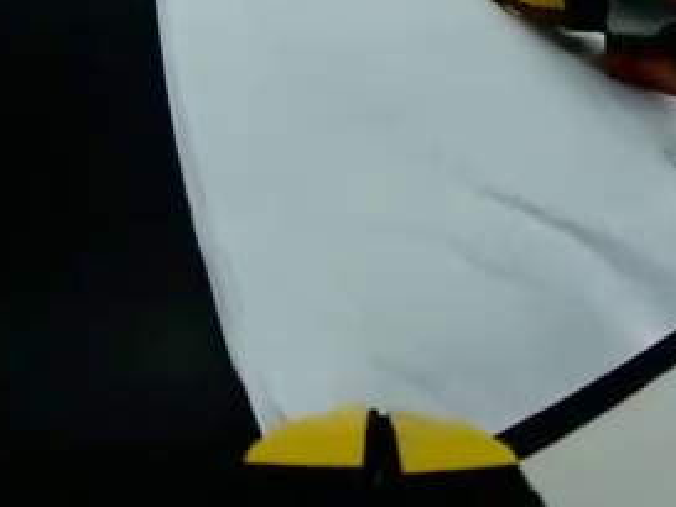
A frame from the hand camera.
Q: How far is pixel <65, 421> from me, looking through this camera, in cm? Roughly is fine.
A: 12 centimetres.
Q: Tell me: pixel <206, 317> or pixel <518, 33>, which is nearer the camera?
A: Pixel <206, 317>.
Q: Need depth of pixel <501, 337> from the camera. I need it in cm. Roughly is fine.
A: 15 centimetres.
Q: Give me the range from the camera to pixel <409, 255>. I need it in cm. Roughly is fine.
A: 16 centimetres.
Q: What's the spatial distance between pixel <325, 218> and pixel <501, 337>, in cm? Roughly is fine.
A: 6 centimetres.
Q: quick check: pixel <325, 218> or pixel <26, 322> closer to cam?
A: Pixel <26, 322>.
Q: Calculate the distance from pixel <518, 33> to pixel <65, 421>. I need it in cm. Roughly is fine.
A: 26 centimetres.
